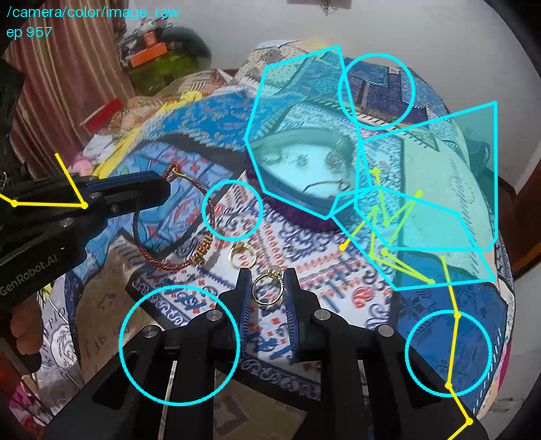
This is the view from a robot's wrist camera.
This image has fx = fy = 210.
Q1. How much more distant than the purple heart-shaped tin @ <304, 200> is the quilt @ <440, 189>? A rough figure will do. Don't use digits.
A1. Forty-nine millimetres.

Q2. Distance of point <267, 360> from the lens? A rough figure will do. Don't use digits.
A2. Ninety-three millimetres.

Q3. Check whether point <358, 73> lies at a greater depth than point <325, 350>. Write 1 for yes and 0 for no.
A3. 1

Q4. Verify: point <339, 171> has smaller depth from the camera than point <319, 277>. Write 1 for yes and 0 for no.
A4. 0

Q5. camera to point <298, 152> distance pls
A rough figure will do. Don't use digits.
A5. One hundred eighty-six millimetres.

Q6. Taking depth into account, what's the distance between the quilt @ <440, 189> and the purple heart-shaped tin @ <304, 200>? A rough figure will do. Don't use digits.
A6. One hundred ninety-nine millimetres.

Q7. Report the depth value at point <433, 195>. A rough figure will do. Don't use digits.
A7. One hundred eighty-two millimetres.

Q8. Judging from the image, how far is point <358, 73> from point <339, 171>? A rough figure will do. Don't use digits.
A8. Six hundred sixty-three millimetres.

